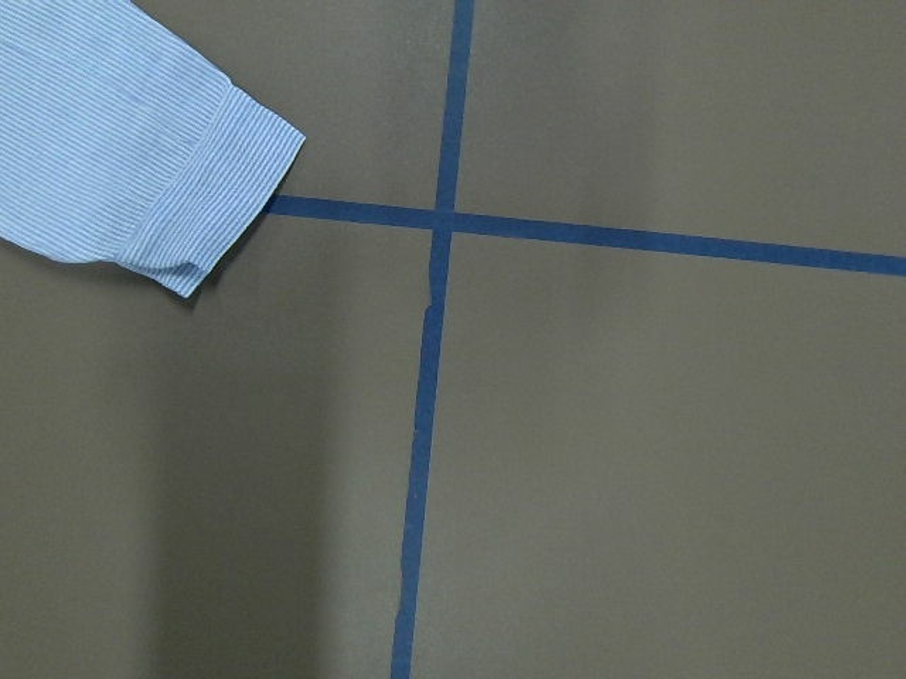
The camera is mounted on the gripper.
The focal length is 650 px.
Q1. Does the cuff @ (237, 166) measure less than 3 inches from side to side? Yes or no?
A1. yes

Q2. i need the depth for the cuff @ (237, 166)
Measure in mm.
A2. That's 329 millimeters.

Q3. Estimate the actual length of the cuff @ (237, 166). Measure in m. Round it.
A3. That's around 0.10 meters.

